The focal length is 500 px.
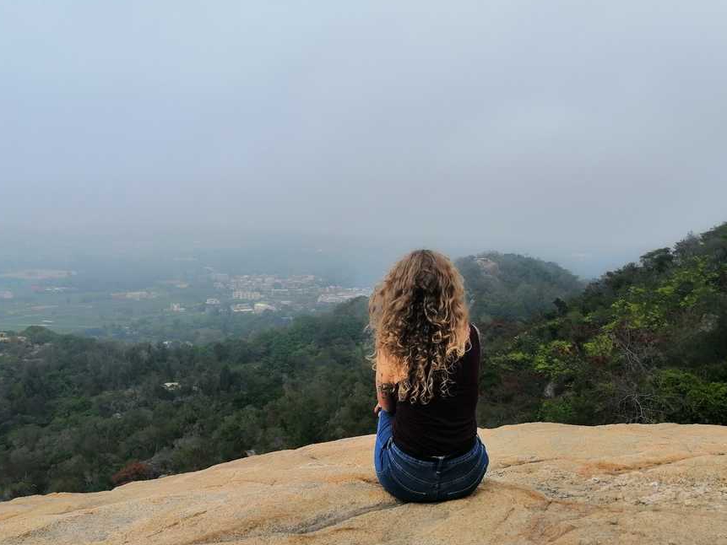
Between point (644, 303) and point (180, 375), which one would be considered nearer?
point (644, 303)

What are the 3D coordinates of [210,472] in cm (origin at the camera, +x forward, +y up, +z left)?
(659, -266, 203)

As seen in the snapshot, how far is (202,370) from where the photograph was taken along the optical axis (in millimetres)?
40496

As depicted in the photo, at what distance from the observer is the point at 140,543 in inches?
129

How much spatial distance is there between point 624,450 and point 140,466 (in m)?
21.2

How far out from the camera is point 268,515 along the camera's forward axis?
3.55m

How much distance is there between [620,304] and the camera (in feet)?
71.5

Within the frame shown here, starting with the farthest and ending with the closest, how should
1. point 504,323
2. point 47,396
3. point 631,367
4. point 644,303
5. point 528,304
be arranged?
point 528,304, point 47,396, point 504,323, point 644,303, point 631,367

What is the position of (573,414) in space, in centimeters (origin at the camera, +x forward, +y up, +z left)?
(1128, -310, -455)

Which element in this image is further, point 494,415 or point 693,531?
point 494,415

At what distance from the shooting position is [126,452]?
2528 centimetres

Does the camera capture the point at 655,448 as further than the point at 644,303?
No

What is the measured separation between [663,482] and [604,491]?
518 millimetres

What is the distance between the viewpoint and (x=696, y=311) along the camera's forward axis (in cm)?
1683

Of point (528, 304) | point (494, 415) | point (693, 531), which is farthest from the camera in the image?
point (528, 304)

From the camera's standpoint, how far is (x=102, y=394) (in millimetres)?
37770

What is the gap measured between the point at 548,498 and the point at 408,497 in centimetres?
116

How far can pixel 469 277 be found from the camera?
59.0 m

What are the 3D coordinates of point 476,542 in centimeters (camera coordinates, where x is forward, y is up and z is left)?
(310, -162, -67)

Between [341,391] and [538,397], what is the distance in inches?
431

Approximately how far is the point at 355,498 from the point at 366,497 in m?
0.09

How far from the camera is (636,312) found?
19321mm

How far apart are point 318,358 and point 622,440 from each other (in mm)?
34965
